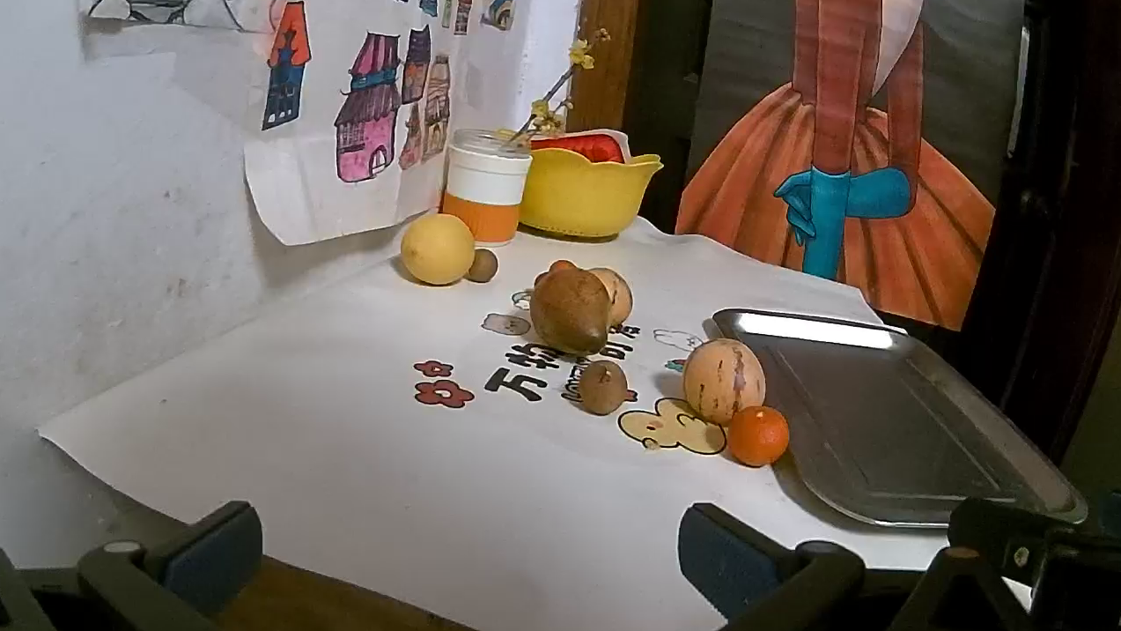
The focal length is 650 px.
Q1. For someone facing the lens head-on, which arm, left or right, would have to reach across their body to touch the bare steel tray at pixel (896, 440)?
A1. right

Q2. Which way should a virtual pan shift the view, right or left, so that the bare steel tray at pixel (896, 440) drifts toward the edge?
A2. left

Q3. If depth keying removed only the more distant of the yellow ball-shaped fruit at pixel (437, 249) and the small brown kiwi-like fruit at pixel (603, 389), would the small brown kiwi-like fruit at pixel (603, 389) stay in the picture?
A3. yes

